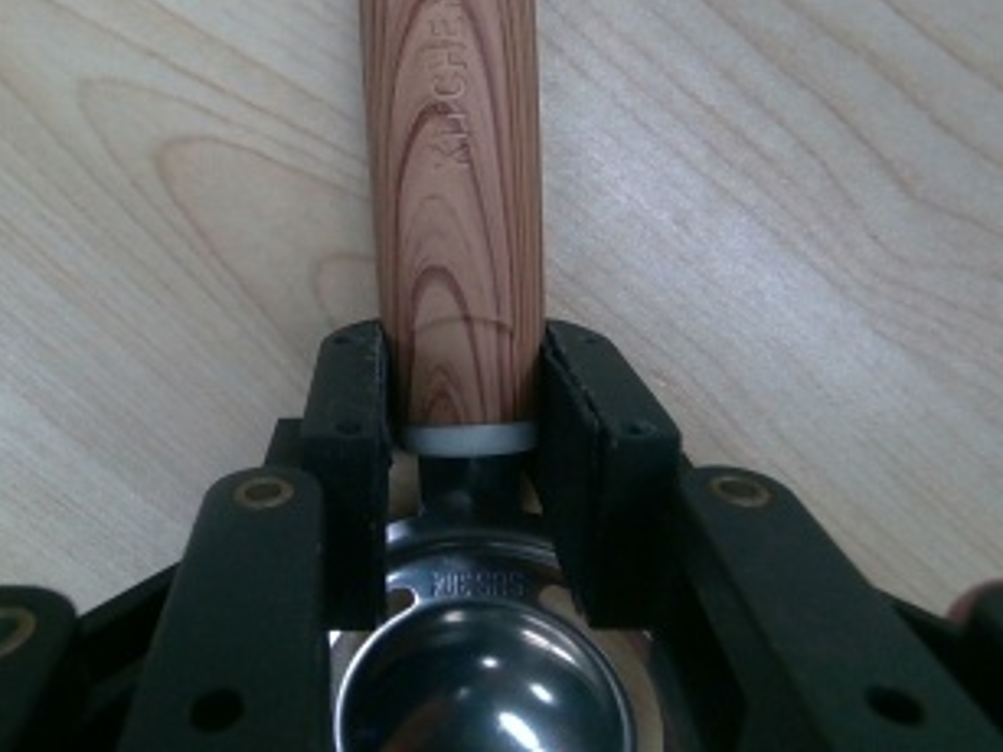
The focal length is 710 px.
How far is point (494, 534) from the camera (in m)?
0.088
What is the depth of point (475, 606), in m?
0.086
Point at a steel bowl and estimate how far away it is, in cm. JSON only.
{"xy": [481, 668], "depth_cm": 8.4}
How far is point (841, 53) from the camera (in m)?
0.103
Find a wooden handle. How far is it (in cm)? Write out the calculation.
Pixel: (449, 181)
Edge pixels: (375, 200), (542, 192)
Size in pixels = √((542 − 375)² + (200 − 192)²) = 167 px
True size ≈ 2.1 cm
Depth = focal length × true size ÷ size in pixels = 710 × 2.1 ÷ 167 = 8.9 cm
